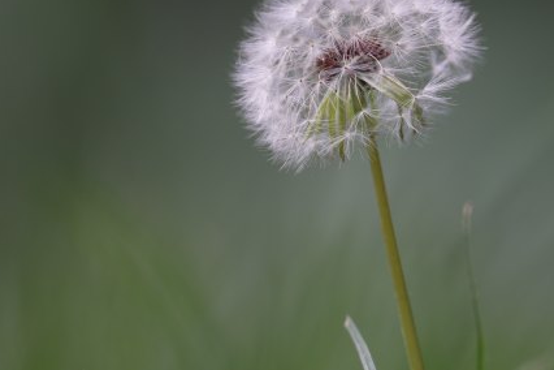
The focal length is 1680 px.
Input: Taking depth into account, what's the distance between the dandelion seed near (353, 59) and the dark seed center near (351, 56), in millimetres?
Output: 2
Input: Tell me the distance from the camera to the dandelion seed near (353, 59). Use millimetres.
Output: 263
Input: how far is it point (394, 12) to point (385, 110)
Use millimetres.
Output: 34
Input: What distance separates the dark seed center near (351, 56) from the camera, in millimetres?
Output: 265
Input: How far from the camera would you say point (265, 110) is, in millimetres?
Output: 281
